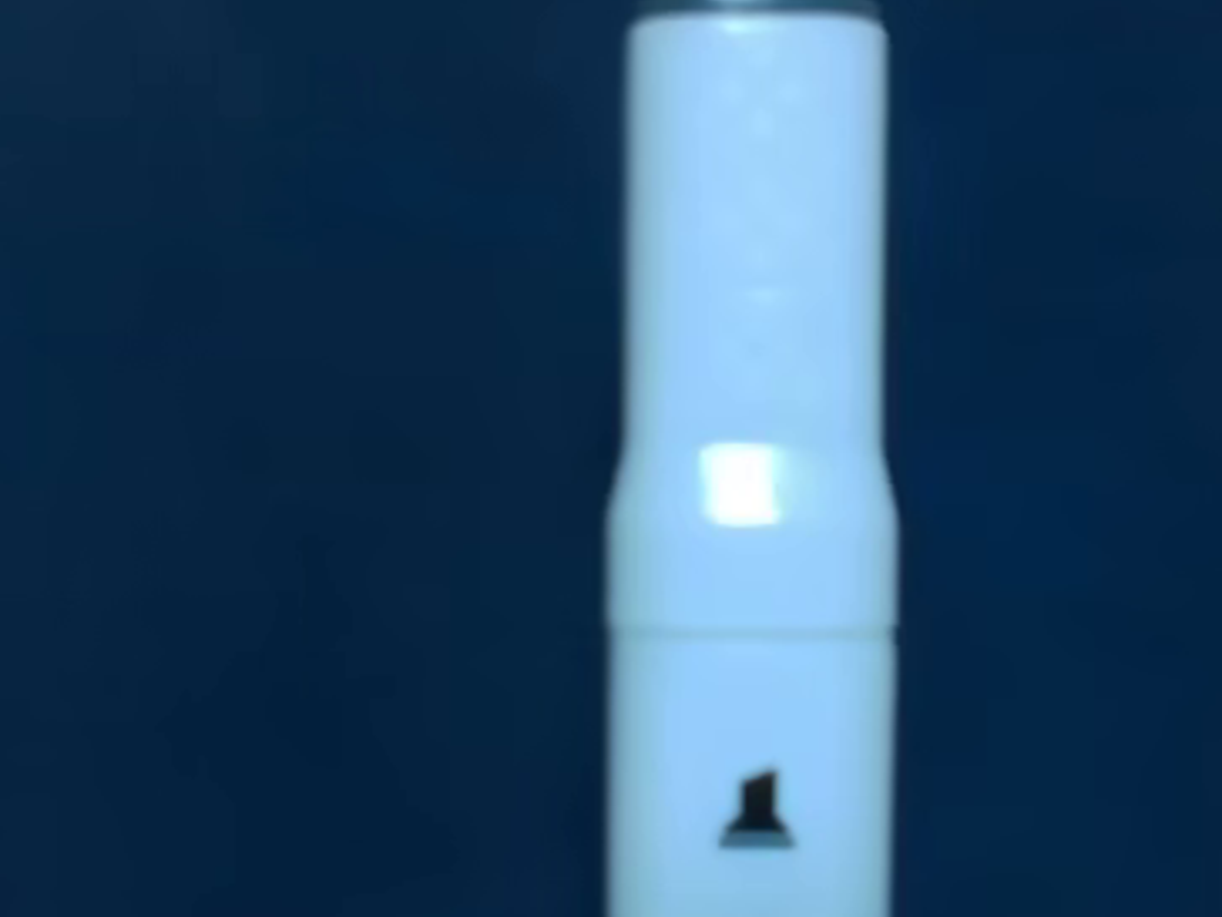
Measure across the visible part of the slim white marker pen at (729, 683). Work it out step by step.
Real size ≈ 1.4 cm
Opposite edges: (612, 683), (891, 683)
Size in pixels = 891 - 612 = 279 px
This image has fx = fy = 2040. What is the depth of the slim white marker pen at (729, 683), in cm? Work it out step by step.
Distance from the camera = focal length × real size / size in pixels = 2040 × 1.4 / 279 = 10.2 cm
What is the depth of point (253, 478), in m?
0.150
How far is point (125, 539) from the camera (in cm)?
15.0
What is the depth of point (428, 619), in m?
0.153
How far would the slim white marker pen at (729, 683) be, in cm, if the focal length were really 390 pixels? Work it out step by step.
Distance from the camera = focal length × real size / size in pixels = 390 × 1.4 / 279 = 2.0 cm
